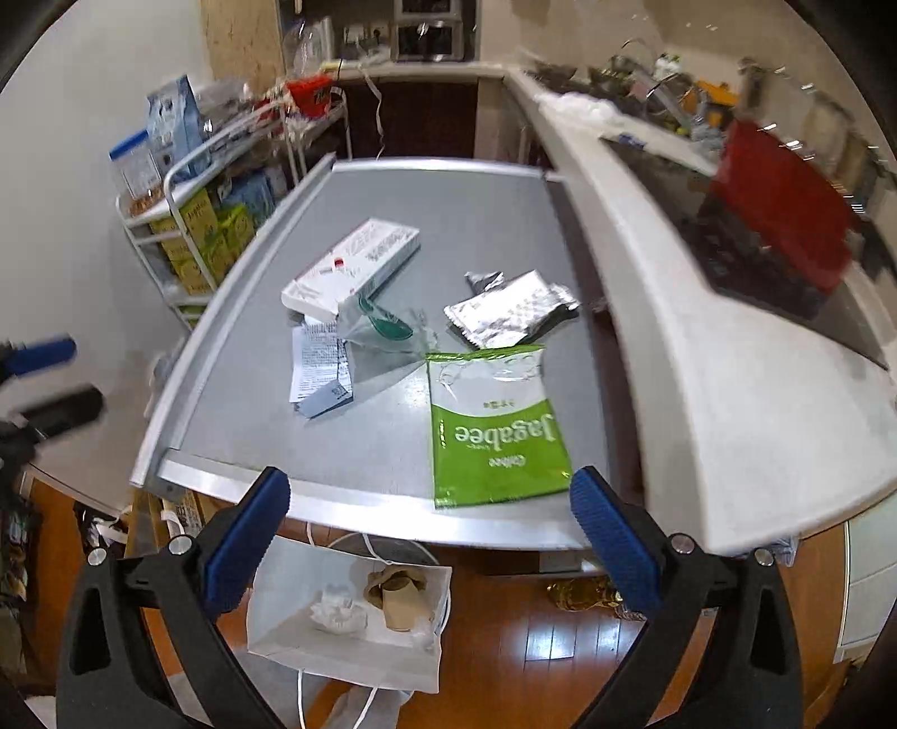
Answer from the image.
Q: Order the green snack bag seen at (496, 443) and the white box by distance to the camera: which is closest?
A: The green snack bag
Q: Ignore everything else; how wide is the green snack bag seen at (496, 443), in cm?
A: About 8.7 centimeters
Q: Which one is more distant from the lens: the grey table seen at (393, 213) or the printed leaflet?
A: The grey table
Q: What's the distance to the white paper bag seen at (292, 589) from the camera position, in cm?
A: About 43.2 centimeters
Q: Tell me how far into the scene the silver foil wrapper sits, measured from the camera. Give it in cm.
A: About 28.9 centimeters
